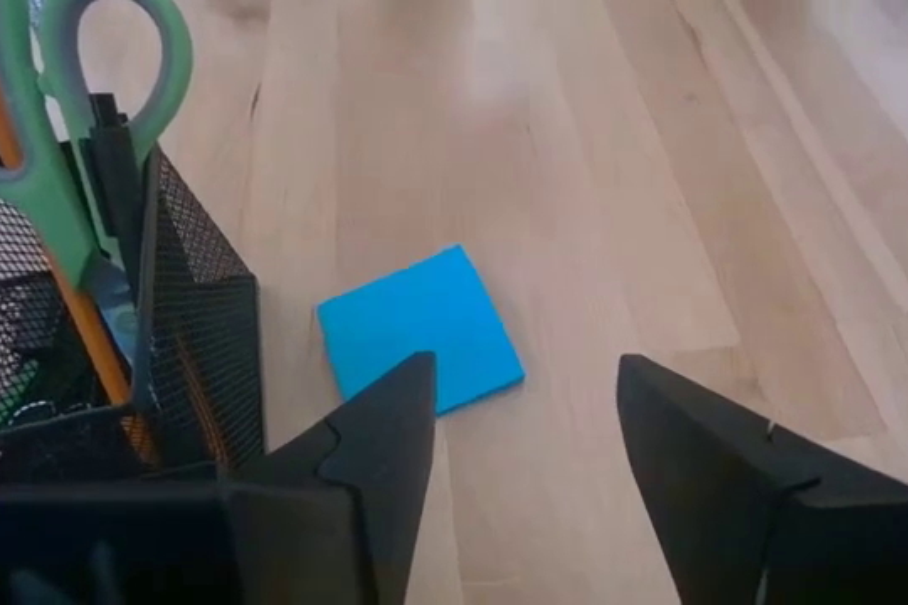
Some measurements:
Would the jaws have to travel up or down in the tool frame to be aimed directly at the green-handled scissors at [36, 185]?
up
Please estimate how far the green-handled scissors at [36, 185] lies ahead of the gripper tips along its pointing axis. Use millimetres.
71
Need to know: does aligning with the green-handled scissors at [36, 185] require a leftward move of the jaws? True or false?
True.
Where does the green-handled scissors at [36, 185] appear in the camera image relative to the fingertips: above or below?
Above.
